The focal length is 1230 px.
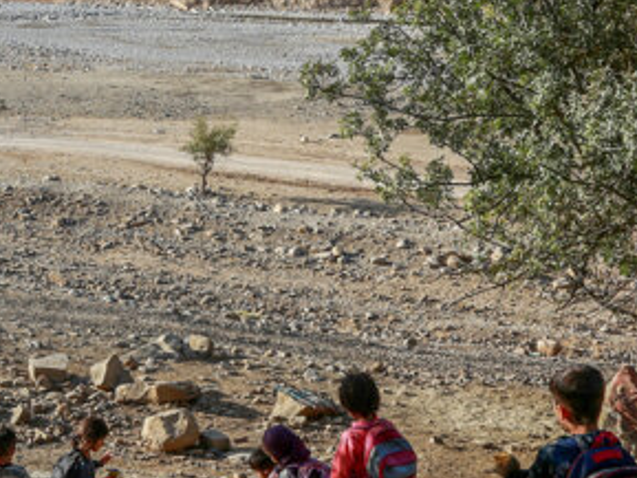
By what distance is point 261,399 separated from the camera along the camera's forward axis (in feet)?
53.2

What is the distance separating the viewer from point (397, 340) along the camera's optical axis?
2036 cm

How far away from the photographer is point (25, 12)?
222 feet

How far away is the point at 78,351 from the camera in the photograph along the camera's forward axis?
57.9 ft

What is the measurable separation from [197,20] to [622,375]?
53.3 metres

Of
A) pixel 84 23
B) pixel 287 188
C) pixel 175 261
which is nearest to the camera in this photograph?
pixel 175 261

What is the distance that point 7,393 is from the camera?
50.7ft

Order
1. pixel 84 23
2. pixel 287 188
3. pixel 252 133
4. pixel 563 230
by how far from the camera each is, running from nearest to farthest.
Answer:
pixel 563 230 → pixel 287 188 → pixel 252 133 → pixel 84 23

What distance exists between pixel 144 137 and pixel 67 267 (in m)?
14.9

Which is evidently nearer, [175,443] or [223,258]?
[175,443]

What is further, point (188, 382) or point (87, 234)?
point (87, 234)

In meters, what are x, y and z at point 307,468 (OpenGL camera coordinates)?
(-0.06, -1.31, -6.97)

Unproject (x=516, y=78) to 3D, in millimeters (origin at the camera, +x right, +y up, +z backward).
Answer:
(1881, 1538, -12160)

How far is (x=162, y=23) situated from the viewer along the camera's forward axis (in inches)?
2483

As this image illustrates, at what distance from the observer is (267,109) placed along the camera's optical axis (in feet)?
139

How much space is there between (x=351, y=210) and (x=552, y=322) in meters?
8.02

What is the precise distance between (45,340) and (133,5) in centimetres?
5528

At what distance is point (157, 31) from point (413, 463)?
54.6 m

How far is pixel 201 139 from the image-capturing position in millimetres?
30365

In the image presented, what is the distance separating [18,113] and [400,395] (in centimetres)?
2711

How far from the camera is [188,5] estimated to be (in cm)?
7007

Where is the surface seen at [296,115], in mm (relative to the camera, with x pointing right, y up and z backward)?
(-774, 4118, -41410)
